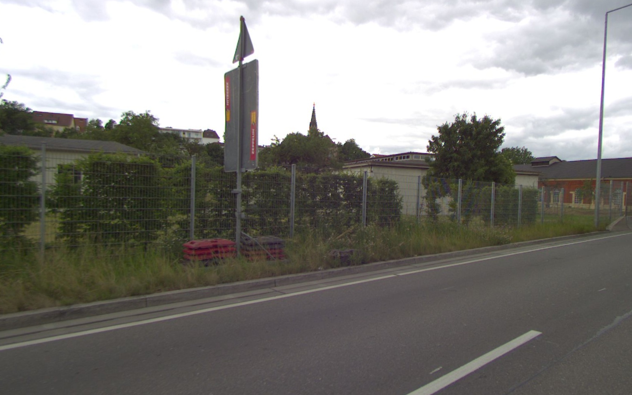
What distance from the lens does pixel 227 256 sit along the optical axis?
7.03 meters

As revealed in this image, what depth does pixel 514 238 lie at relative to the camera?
13.7 meters

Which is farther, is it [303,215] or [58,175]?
[303,215]

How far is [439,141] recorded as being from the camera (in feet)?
96.5

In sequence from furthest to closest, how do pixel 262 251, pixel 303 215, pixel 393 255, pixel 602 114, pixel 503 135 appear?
pixel 503 135, pixel 602 114, pixel 303 215, pixel 393 255, pixel 262 251

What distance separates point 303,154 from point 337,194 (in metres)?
14.0

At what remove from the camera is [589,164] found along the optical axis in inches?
2727

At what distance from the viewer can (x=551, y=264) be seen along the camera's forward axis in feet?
31.6

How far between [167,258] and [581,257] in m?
10.4

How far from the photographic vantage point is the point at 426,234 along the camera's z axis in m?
11.0

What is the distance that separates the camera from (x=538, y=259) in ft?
34.7

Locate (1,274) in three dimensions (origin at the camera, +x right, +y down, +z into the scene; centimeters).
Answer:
(-469, 111, 608)

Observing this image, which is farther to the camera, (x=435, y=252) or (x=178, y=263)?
(x=435, y=252)

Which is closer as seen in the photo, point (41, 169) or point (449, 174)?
point (41, 169)

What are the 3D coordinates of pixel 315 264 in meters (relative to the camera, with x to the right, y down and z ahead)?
(-0.01, 1.26, 7.88)

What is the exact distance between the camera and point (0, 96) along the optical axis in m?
23.6

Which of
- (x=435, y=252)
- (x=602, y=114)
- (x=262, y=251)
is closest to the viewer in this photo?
(x=262, y=251)

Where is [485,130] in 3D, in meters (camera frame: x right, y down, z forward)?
(12.66, -4.83, 30.00)

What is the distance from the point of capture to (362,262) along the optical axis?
8.59 metres

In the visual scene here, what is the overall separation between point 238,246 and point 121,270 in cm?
214

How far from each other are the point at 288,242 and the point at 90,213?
411 cm

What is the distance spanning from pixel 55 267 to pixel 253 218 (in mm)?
5033

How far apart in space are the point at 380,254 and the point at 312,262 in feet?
6.67
